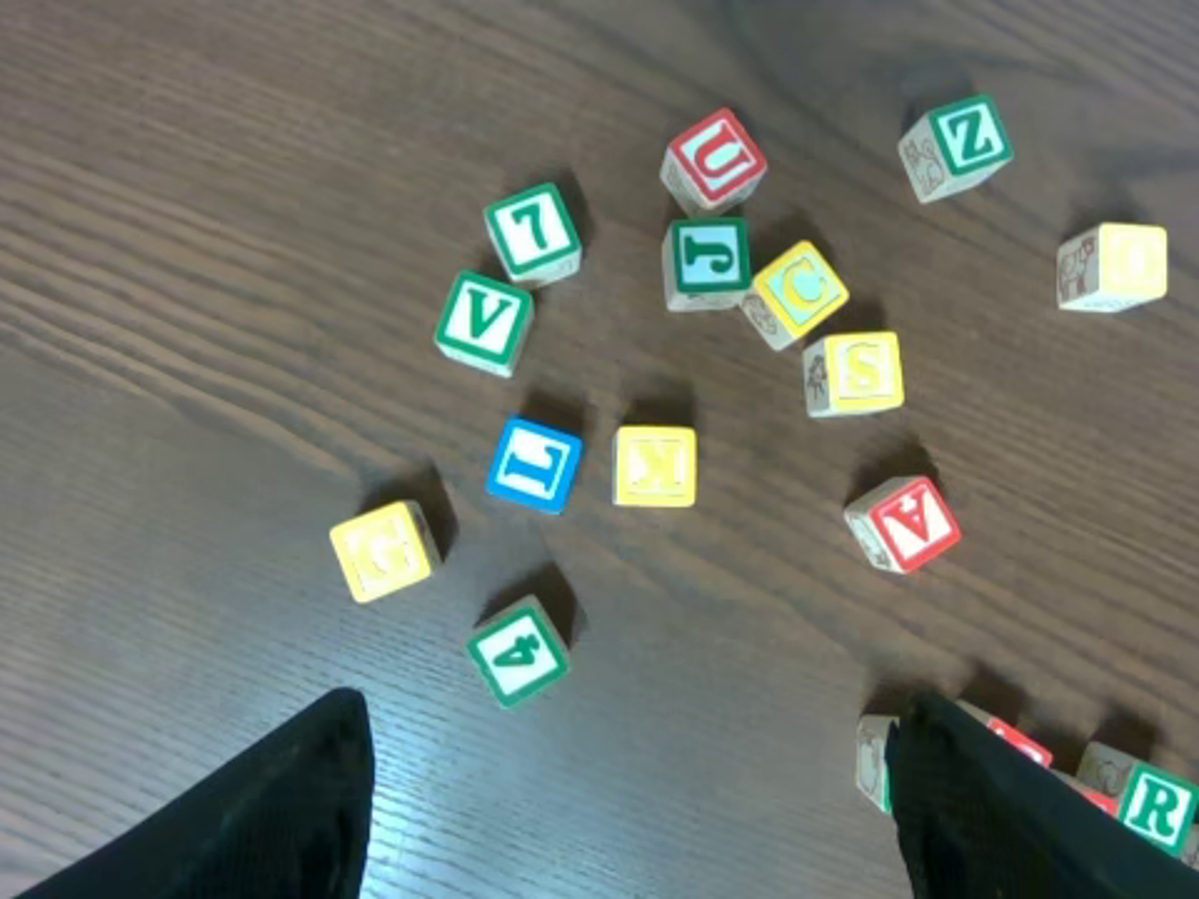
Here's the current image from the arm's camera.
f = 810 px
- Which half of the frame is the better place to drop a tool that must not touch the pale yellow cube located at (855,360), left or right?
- Left.
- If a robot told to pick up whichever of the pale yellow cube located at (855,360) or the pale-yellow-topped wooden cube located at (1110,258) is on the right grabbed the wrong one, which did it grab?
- The pale yellow cube.
